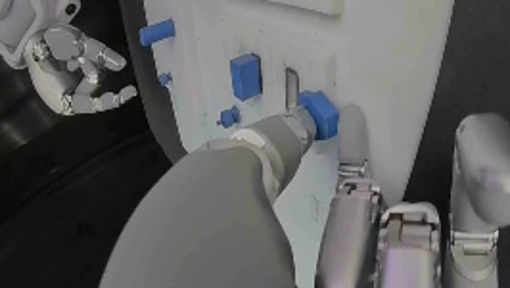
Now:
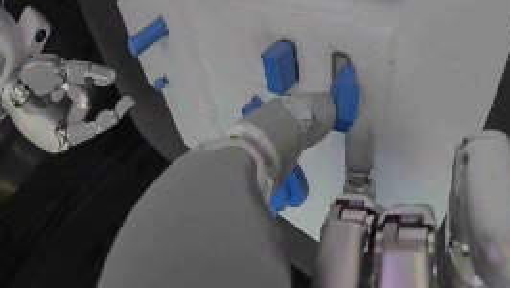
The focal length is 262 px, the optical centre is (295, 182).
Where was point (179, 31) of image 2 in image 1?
[184, 35]
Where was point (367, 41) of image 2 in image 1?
[310, 59]
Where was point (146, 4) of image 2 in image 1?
[165, 6]
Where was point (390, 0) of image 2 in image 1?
[331, 24]
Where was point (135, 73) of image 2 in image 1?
[149, 67]
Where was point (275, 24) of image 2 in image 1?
[247, 38]
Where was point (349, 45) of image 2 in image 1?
[298, 62]
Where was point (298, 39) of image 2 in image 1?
[262, 54]
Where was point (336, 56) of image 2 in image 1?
[288, 72]
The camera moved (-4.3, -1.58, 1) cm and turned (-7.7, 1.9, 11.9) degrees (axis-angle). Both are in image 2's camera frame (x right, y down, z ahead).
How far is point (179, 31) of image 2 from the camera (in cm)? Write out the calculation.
Same point in image 1: (184, 35)
Lens distortion: too large to triangulate
Depth ~ 19.7 cm
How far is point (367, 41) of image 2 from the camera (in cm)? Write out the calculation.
Same point in image 1: (310, 59)
Lens distortion: too large to triangulate
Depth ~ 11.4 cm
